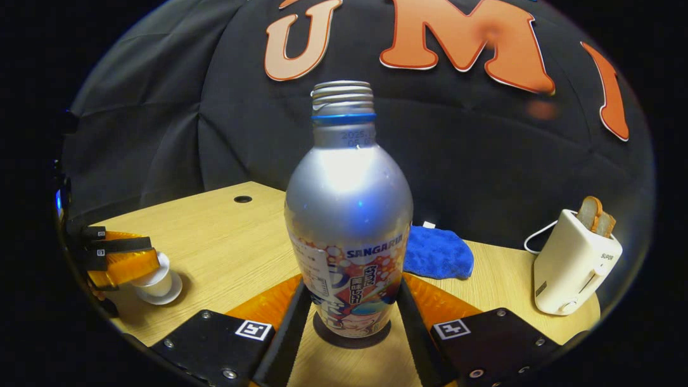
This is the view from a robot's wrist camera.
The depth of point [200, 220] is 42 cm.
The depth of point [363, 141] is 8 cm.
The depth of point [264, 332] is 6 cm.
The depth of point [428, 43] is 27 cm.
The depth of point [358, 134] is 8 cm.
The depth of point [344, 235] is 7 cm.
